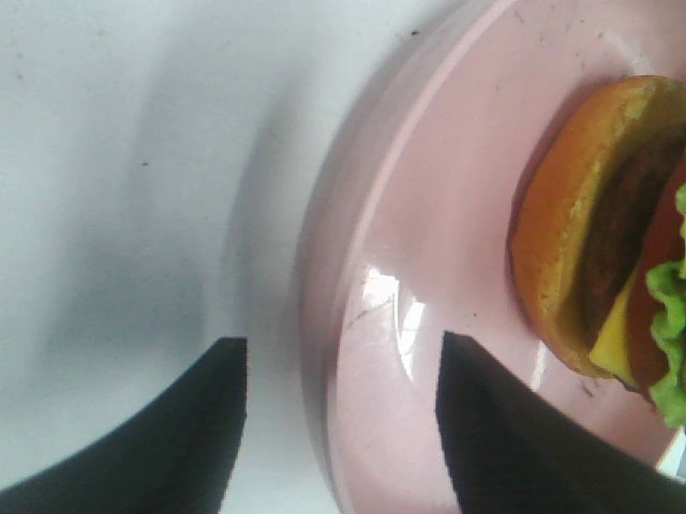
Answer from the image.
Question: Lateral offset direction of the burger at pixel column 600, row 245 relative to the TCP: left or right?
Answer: right

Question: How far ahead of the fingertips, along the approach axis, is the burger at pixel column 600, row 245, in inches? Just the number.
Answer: 1.7

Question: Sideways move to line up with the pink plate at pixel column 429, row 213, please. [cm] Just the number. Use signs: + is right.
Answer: 2.8

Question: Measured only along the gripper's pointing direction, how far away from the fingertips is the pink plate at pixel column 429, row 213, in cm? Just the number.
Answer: 5.5

